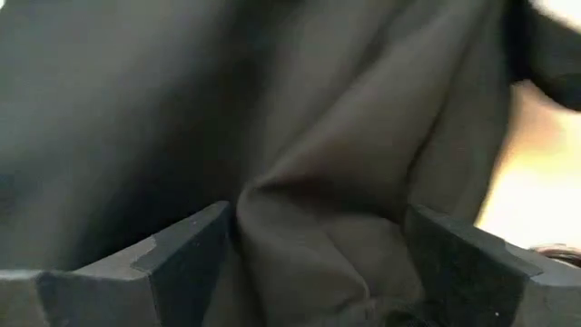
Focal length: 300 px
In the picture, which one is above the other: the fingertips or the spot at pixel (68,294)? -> the fingertips
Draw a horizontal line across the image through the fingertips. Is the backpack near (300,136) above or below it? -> above
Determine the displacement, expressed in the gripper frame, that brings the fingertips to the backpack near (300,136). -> 0.8 cm left / 2.7 cm up / 1.3 cm forward
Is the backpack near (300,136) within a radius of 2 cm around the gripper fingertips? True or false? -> false
